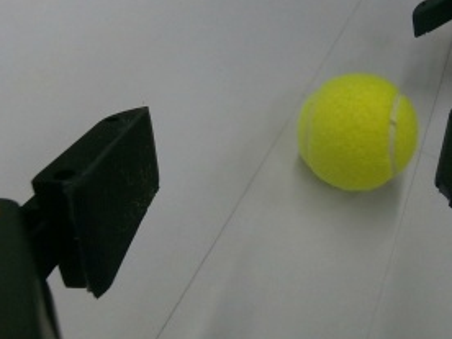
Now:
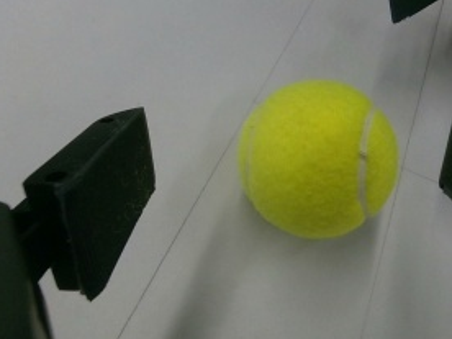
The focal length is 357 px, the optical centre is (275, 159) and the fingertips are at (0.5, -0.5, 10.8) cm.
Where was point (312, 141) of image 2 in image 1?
[357, 110]
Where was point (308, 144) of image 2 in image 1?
[354, 113]
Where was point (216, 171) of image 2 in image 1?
[275, 144]
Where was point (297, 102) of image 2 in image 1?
[346, 85]
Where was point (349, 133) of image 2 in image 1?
[384, 106]
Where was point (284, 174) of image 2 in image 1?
[336, 134]
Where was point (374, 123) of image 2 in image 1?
[401, 102]
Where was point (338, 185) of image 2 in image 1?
[374, 142]
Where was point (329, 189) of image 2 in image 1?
[368, 144]
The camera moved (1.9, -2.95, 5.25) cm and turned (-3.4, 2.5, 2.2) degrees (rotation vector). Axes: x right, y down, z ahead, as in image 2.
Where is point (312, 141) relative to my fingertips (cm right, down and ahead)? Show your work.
Match in image 1: (357, 110)
Lens distortion: small
Without the rotation = (357, 110) rotated by (3.4, -2.5, -2.2) degrees = (339, 86)
Shift in y = 86 - 141 = -55 px
Pixels from centre = 86 - 159 = -73 px
Depth = (focal length * move down - pixels from centre * move ahead) / shift = (357 * (-2.95) - (-73) * 5.25) / (-55) = (-1053.15 - (-383.25)) / (-55) = -669.9 / (-55) = 12.2 cm
Right of the camera = (x - centre x) * depth / focal length = (312 - 275) * 12.2 / 357 = 1.3 cm
Down from the camera = (y - centre y) * depth / focal length = (141 - 159) * 12.2 / 357 = -0.6 cm
Offset = (right, down, depth) - fingertips = (1.3, -0.6, 12.2) - (0.5, -0.5, 10.8) = (0.8, -0.1, 1.4) cm
Is that point where the fingertips would close? maybe
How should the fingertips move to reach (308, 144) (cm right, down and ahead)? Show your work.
Match in image 1: (354, 113)
Lens distortion: small
Without the rotation = (354, 113) rotated by (3.4, -2.5, -2.2) degrees = (336, 89)
Shift in y = 89 - 144 = -55 px
Pixels from centre = 89 - 159 = -70 px
Depth = (focal length * move down - pixels from centre * move ahead) / shift = (357 * (-2.95) - (-70) * 5.25) / (-55) = (-1053.15 - (-367.5)) / (-55) = -685.65 / (-55) = 12.5 cm
Right of the camera = (x - centre x) * depth / focal length = (308 - 275) * 12.5 / 357 = 1.2 cm
Down from the camera = (y - centre y) * depth / focal length = (144 - 159) * 12.5 / 357 = -0.5 cm
Offset = (right, down, depth) - fingertips = (1.2, -0.5, 12.5) - (0.5, -0.5, 10.8) = (0.7, 0.0, 1.7) cm
Is that point where the fingertips would close? no
